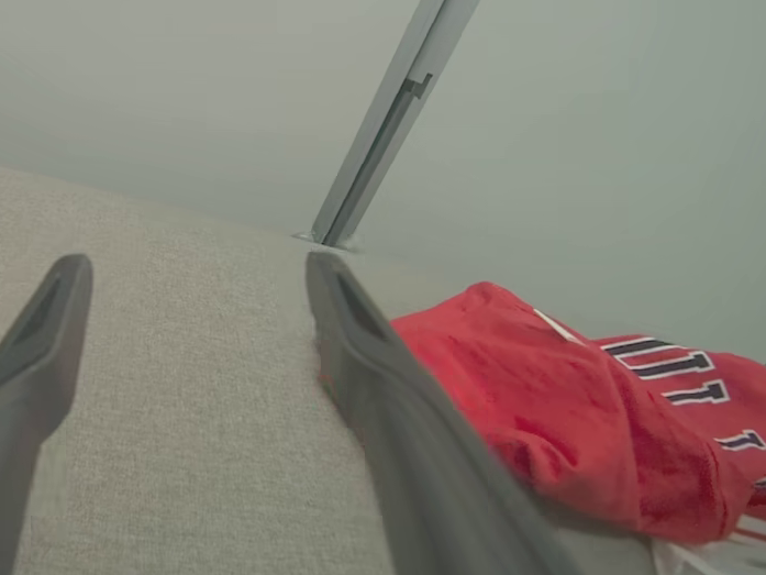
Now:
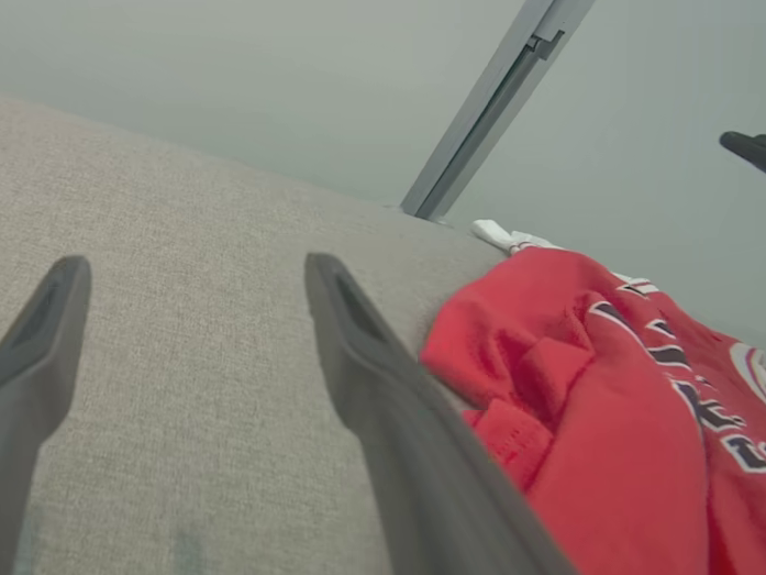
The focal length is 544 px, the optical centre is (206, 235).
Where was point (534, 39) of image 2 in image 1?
[408, 81]
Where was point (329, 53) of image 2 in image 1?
[233, 100]
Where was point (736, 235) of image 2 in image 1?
[603, 241]
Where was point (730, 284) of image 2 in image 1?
[605, 284]
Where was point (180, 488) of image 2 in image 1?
[79, 463]
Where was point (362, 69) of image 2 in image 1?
[263, 113]
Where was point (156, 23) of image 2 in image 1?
[74, 78]
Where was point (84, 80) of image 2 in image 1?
[9, 132]
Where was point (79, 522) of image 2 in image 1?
out of view
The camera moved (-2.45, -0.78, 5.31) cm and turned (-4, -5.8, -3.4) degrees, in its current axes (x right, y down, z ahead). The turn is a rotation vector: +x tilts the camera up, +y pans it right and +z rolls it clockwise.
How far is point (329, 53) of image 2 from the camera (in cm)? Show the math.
Same point in image 1: (233, 100)
Lens distortion: small
Without the rotation = (233, 100) rotated by (4, 5.8, 3.4) degrees = (299, 61)
Disparity in x = 299 - 329 = -30 px
Pixels from centre = 299 - 206 = 93 px
Depth = (focal length * move right - pixels from centre * move ahead) / disparity = (544 * (-2.45) - 93 * 5.31) / (-30) = (-1332.8 - 493.83) / (-30) = -1826.63 / (-30) = 60.9 cm
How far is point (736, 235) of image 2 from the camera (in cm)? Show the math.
Same point in image 1: (603, 241)
Lens distortion: too large to triangulate
Depth ~ 73.4 cm
